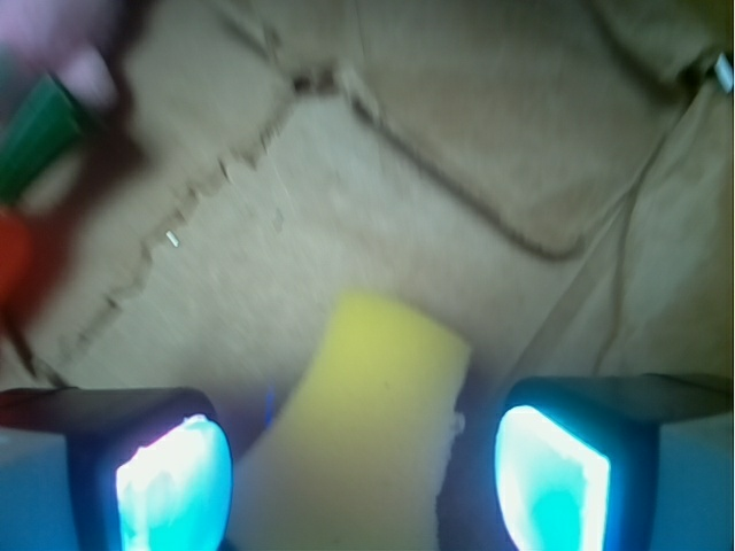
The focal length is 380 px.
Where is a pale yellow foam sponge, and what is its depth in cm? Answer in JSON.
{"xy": [346, 471], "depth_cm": 8.7}
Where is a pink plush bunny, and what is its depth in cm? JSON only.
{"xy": [57, 37], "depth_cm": 8.3}
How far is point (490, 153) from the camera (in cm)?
9.1
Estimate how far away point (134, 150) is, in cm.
9.9
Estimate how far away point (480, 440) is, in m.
0.085
